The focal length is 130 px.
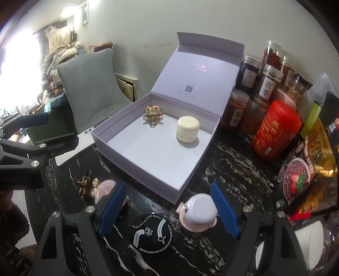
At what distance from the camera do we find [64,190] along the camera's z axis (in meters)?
0.21

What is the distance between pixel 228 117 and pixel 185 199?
0.26 meters

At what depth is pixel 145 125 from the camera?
357 millimetres

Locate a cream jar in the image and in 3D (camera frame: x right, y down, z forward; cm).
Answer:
(188, 130), at (4.4, -3.9, 28.8)

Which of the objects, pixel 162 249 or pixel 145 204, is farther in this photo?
pixel 145 204

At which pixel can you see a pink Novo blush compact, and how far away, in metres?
(104, 189), 0.198 metres

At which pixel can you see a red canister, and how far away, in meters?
(277,131), 0.229 meters

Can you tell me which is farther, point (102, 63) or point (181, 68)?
point (102, 63)

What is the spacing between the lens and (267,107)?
27.9 cm

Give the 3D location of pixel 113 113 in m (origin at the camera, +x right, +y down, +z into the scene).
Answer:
(-0.394, -0.243, 0.853)

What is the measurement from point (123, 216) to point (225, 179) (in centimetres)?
21.9

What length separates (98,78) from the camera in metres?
0.73

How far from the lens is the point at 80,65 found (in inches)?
23.91

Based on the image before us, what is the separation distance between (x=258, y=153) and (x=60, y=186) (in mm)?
512

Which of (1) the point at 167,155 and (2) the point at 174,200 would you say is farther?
(1) the point at 167,155

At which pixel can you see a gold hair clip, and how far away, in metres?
(151, 115), 0.348 metres

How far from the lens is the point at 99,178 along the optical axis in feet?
0.80

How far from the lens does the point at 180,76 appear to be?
0.35 metres

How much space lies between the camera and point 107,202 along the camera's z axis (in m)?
0.08

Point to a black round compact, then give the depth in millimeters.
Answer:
(151, 236), 155 millimeters

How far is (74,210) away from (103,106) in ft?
2.65

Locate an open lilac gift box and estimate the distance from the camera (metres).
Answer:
(191, 174), 0.212 metres

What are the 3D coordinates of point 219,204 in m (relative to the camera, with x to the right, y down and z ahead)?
(0.041, 0.046, 0.092)
